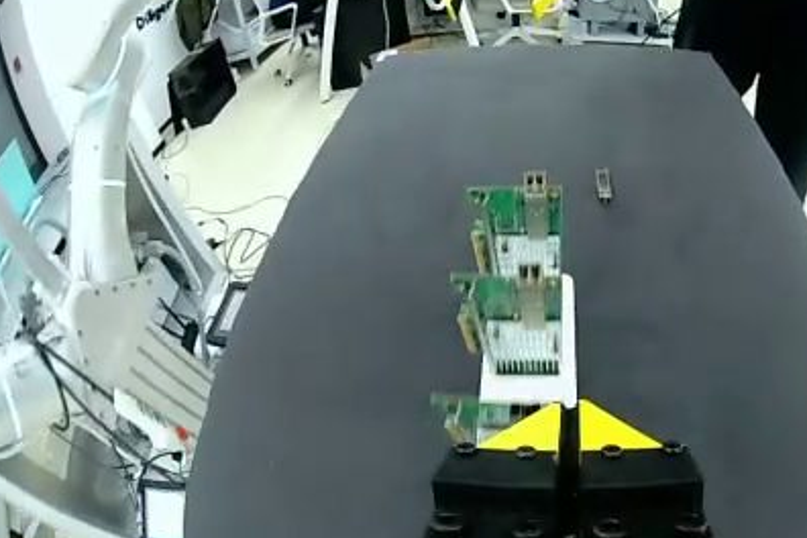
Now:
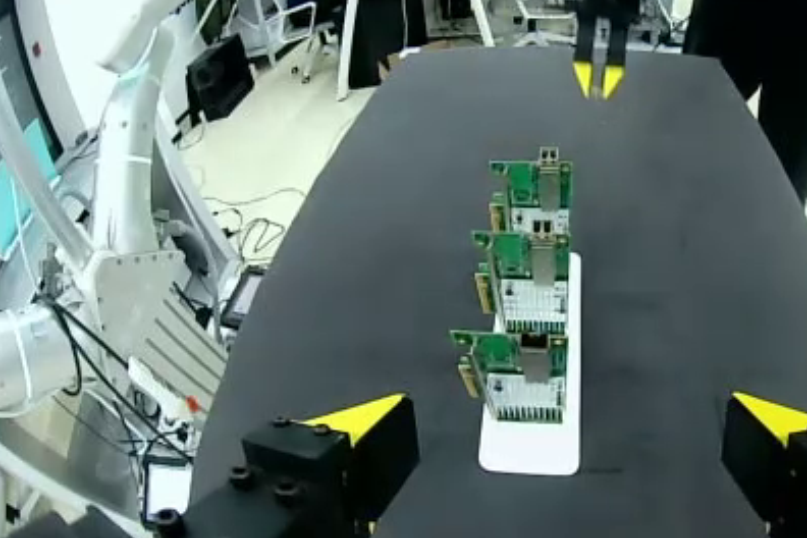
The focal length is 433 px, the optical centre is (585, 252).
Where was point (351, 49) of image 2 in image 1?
[333, 50]
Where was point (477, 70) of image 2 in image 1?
[457, 77]
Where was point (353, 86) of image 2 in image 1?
[336, 87]
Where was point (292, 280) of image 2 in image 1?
[268, 316]
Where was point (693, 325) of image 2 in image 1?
[696, 352]
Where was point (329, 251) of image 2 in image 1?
[306, 280]
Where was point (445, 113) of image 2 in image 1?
[424, 121]
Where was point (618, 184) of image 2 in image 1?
[610, 196]
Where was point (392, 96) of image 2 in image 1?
[367, 112]
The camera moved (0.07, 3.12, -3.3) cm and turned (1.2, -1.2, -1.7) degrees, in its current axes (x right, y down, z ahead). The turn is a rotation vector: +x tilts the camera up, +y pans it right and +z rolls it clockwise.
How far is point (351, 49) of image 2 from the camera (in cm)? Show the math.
Match in image 1: (333, 50)
Lens distortion: too large to triangulate
Estimated depth ≈ 218.8 cm
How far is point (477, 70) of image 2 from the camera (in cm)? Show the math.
Match in image 1: (457, 77)
Lens distortion: too large to triangulate
Estimated depth ≈ 74.8 cm
